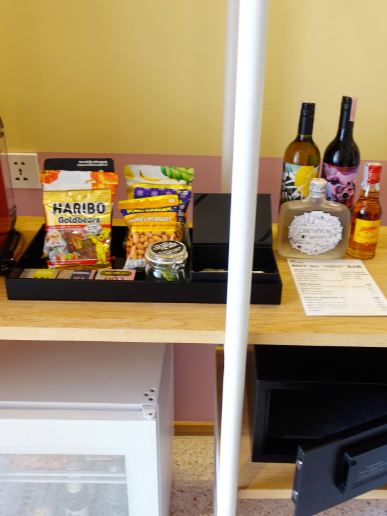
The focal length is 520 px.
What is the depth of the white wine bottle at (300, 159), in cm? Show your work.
Edges: (307, 101), (297, 200)
Real size ≈ 20.4 cm
Size in pixels = sqrt((307 - 297)^2 + (200 - 101)^2) = 100 px
Distance from the camera = focal length * real size / size in pixels = 520 * 20.4 / 100 = 106.1 cm
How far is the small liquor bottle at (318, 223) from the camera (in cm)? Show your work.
Edges: (314, 178), (314, 258)
Real size ≈ 16.1 cm
Size in pixels = 258 - 178 = 80 px
Distance from the camera = focal length * real size / size in pixels = 520 * 16.1 / 80 = 104.7 cm
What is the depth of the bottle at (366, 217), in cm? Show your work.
Edges: (373, 162), (360, 259)
Real size ≈ 19.4 cm
Size in pixels = sqrt((373 - 360)^2 + (259 - 162)^2) = 98 px
Distance from the camera = focal length * real size / size in pixels = 520 * 19.4 / 98 = 102.9 cm
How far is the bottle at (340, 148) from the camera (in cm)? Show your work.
Edges: (348, 95), (336, 202)
Real size ≈ 22.0 cm
Size in pixels = sqrt((348 - 336)^2 + (202 - 95)^2) = 108 px
Distance from the camera = focal length * real size / size in pixels = 520 * 22.0 / 108 = 105.9 cm
